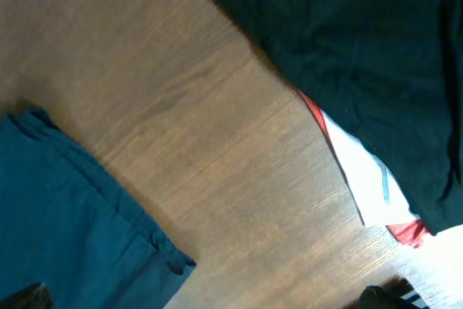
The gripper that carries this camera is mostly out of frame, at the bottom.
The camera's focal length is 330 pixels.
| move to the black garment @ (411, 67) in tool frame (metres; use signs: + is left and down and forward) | [-0.185, -0.042, 0.240] |
